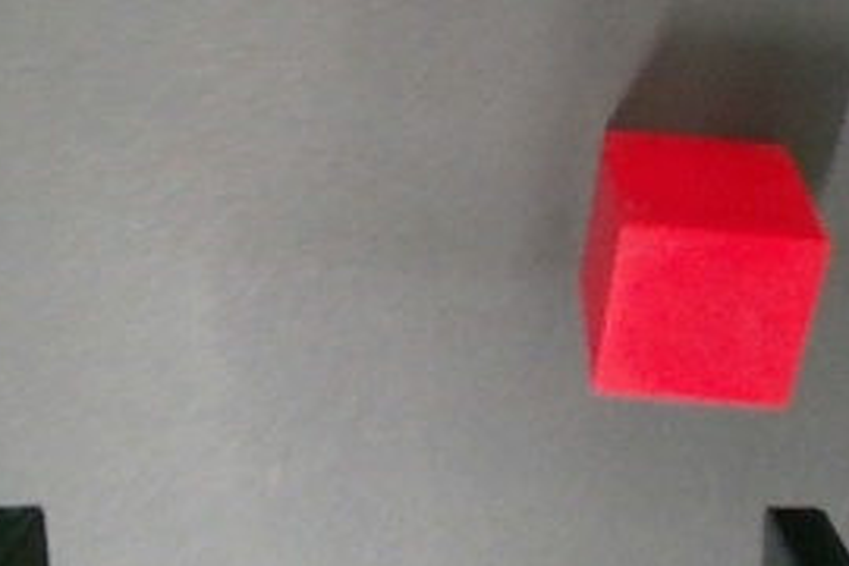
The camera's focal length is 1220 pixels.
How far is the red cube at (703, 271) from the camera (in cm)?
21.7
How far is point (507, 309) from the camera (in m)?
0.247
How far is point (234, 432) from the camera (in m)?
0.263
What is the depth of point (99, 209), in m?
0.237
